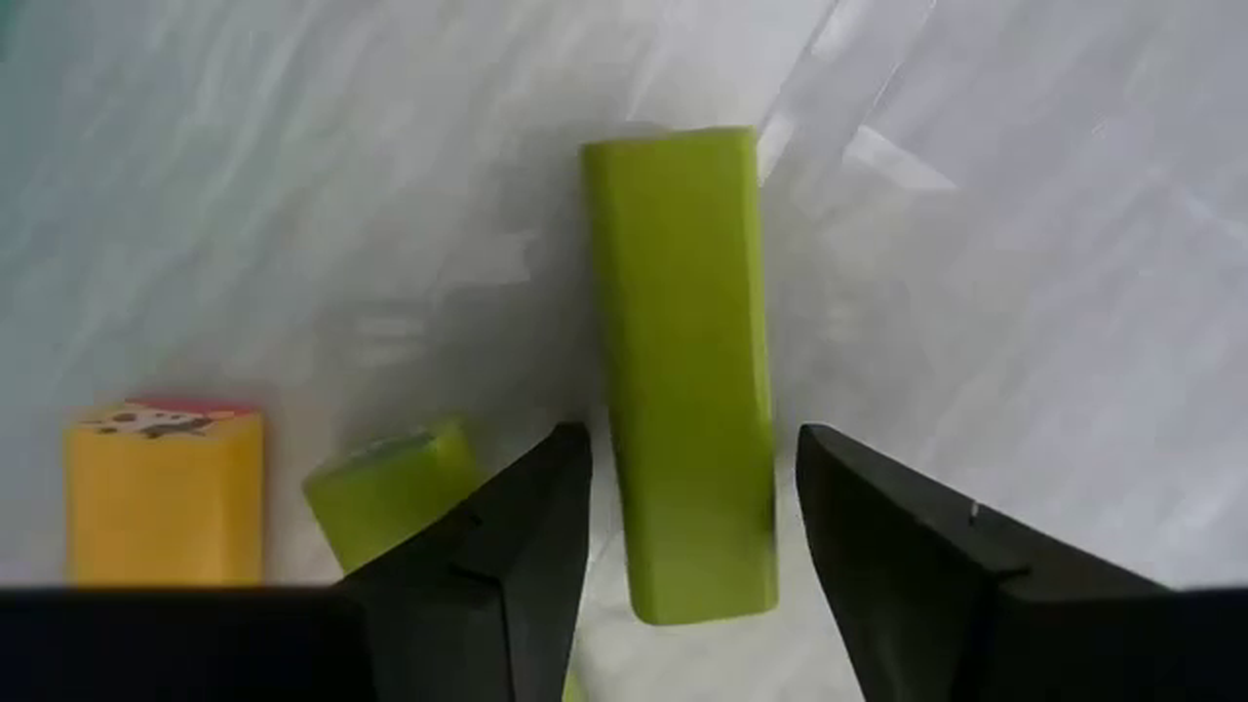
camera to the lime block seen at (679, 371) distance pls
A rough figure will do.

10cm

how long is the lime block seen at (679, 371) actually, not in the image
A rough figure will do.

8cm

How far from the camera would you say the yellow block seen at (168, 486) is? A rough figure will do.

10cm

